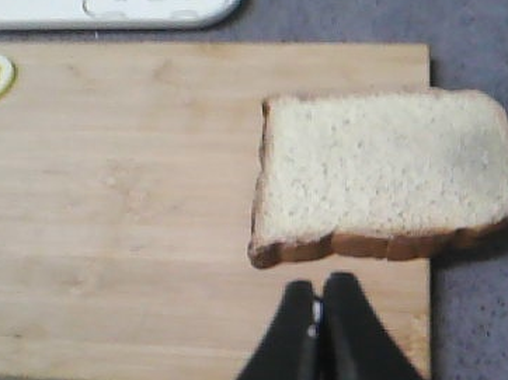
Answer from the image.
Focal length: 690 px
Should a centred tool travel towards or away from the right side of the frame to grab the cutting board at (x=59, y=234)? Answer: away from
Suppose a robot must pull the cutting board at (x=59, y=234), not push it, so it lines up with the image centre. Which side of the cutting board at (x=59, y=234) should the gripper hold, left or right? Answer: right
